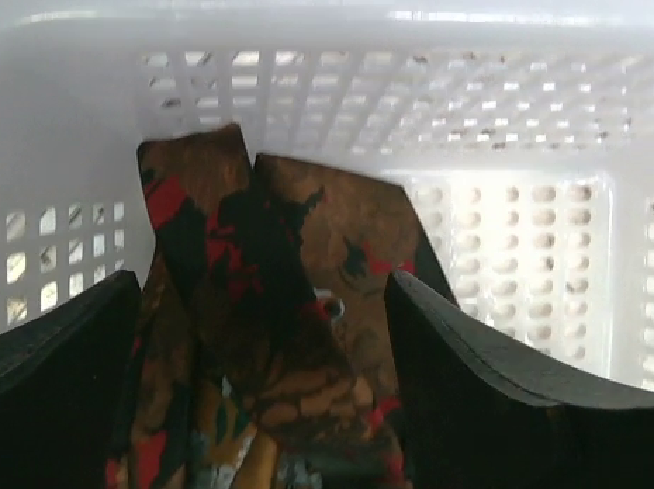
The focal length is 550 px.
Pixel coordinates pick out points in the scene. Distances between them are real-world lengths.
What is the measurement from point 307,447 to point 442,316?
0.09m

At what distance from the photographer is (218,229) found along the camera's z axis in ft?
0.55

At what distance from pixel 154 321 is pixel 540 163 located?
0.16 meters

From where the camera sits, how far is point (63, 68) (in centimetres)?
10.9

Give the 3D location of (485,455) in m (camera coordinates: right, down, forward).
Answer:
(0.021, 0.028, 0.075)

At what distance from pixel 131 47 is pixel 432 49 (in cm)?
6.5

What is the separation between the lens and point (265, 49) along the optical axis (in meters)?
0.12

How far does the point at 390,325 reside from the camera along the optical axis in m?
0.14

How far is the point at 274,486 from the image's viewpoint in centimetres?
19.3

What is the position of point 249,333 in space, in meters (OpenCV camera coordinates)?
(-0.024, 0.027, 0.170)

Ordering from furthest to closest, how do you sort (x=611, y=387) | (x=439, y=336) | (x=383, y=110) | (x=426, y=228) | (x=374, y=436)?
(x=426, y=228), (x=374, y=436), (x=383, y=110), (x=439, y=336), (x=611, y=387)

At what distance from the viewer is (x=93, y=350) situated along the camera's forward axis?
10.8 centimetres

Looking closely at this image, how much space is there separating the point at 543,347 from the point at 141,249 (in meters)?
0.17

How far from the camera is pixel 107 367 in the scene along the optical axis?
117 millimetres

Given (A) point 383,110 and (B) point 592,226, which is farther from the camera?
(B) point 592,226

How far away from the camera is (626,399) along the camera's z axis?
6.7 centimetres

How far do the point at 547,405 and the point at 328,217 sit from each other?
0.491 ft

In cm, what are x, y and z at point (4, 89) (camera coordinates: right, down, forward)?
(-6.4, -3.1, 10.4)

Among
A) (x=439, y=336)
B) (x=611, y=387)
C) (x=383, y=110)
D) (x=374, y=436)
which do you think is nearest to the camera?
(x=611, y=387)

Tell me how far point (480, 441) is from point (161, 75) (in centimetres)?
9.9

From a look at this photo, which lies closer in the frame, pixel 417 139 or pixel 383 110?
pixel 383 110

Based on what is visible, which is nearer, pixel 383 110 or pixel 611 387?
pixel 611 387

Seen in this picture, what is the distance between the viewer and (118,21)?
10.1 cm
